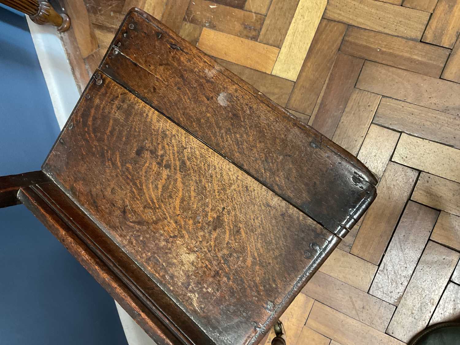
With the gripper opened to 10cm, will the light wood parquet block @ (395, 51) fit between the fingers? Yes
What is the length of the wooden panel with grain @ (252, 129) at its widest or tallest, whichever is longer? 43.2cm
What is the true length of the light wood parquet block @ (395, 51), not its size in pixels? 21.9cm
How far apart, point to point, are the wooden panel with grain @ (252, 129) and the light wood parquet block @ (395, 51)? 49.9cm
